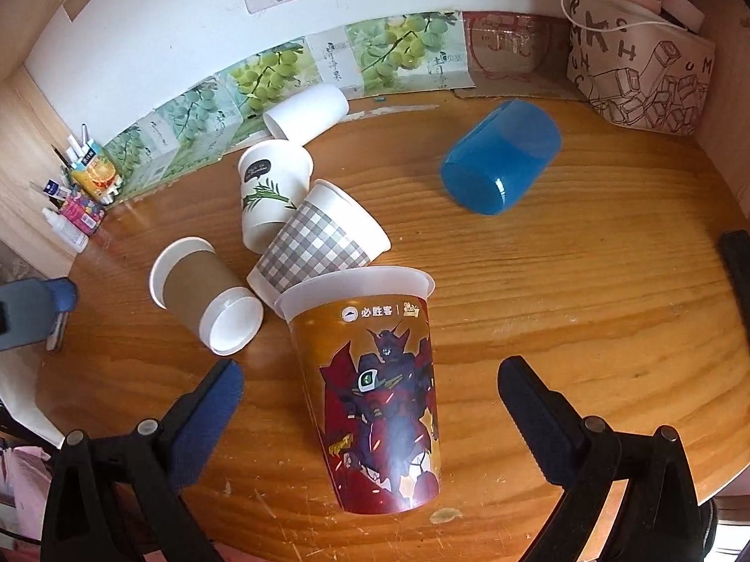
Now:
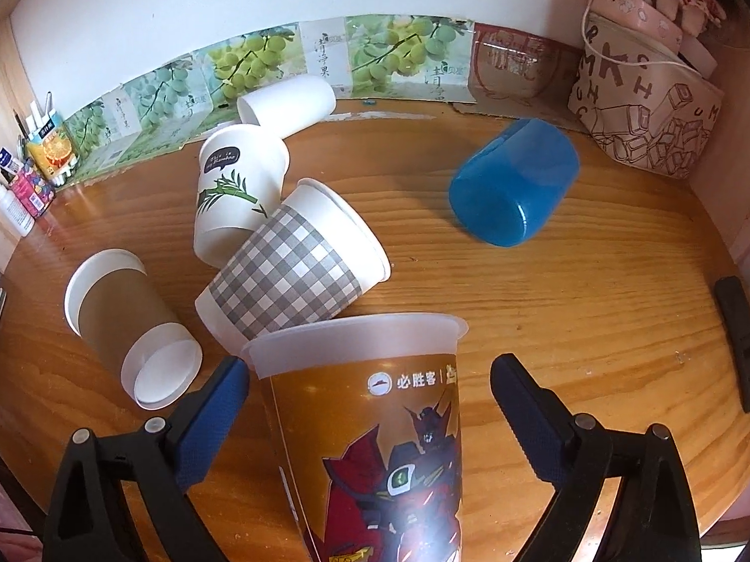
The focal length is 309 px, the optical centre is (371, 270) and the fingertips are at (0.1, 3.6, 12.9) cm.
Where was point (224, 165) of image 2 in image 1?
[260, 175]
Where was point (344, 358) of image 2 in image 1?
[329, 299]
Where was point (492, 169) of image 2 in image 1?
[475, 151]
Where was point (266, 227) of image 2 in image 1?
[293, 218]
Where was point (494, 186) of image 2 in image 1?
[475, 165]
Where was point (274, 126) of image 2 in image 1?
[297, 134]
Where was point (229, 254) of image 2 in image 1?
[269, 241]
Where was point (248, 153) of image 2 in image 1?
[276, 163]
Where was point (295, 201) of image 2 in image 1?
[312, 197]
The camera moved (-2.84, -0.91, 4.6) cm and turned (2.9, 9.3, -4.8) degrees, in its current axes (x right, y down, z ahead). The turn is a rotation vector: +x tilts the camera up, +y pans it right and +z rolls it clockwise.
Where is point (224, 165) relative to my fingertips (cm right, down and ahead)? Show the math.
Same point in image 1: (260, 175)
Lens distortion: too large to triangulate
Estimated depth ≈ 17.3 cm
Right of the camera ≈ -9.4 cm
Down from the camera ≈ -6.7 cm
Offset = (right, down, depth) - fingertips = (-9.4, -6.7, 17.3) - (0.1, 3.6, 12.9) = (-9.5, -10.3, 4.4) cm
Between the fingers? no
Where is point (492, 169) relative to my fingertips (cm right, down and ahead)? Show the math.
Same point in image 1: (475, 151)
Lens distortion: noticeable, but triangulation still works here
Corrected for the turn = (475, 151) rotated by (-2.9, -9.3, 4.8) degrees = (429, 180)
Disparity in x = 429 - 492 = -63 px
Pixels from centre = 429 - 371 = 58 px
Depth = (focal length * move right - pixels from centre * move ahead) / disparity = (309 * (-2.84) - 58 * 4.6) / (-63) = (-877.56 - 266.8) / (-63) = -1144.36 / (-63) = 18.2 cm
Right of the camera ≈ 7.8 cm
Down from the camera ≈ -6.5 cm
Offset = (right, down, depth) - fingertips = (7.8, -6.5, 18.2) - (0.1, 3.6, 12.9) = (7.7, -10.1, 5.3) cm
Between the fingers? no
